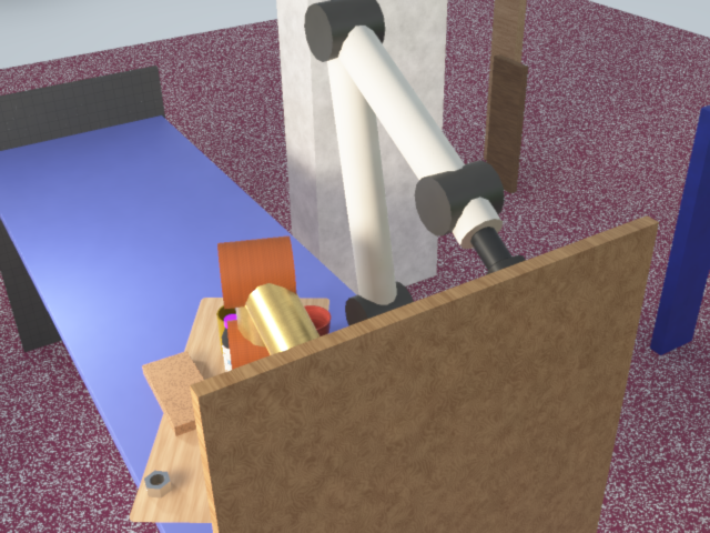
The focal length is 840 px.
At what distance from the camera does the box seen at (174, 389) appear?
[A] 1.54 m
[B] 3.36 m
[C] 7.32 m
[A]
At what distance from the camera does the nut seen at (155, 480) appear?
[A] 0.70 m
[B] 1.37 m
[B]
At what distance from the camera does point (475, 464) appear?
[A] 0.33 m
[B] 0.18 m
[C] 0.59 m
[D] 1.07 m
[D]
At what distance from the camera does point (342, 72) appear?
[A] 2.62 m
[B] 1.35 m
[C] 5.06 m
[B]
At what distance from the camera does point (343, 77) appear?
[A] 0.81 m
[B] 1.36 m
[B]
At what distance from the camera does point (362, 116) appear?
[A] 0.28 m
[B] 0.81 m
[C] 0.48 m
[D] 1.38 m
[D]
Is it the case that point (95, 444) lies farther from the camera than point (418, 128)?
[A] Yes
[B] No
[A]
